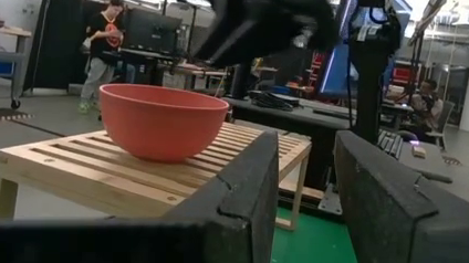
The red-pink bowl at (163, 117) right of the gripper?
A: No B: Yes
A
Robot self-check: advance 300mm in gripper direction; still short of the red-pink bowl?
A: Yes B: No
B
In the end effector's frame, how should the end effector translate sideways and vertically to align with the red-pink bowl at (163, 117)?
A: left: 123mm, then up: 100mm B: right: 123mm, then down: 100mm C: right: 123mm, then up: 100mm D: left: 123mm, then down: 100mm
D
